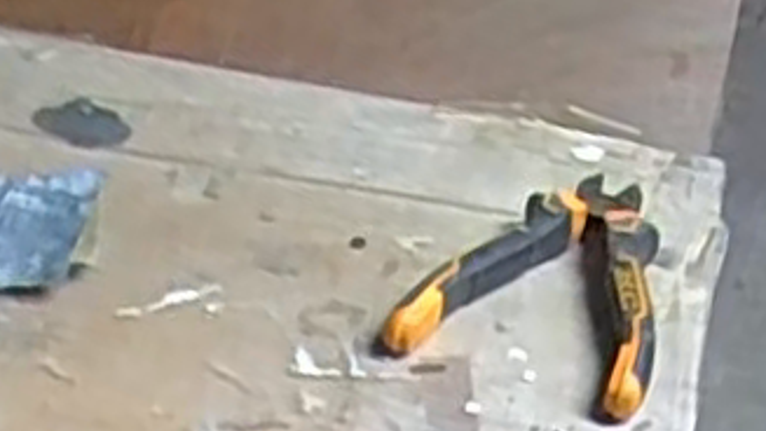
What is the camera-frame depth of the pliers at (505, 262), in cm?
63.2
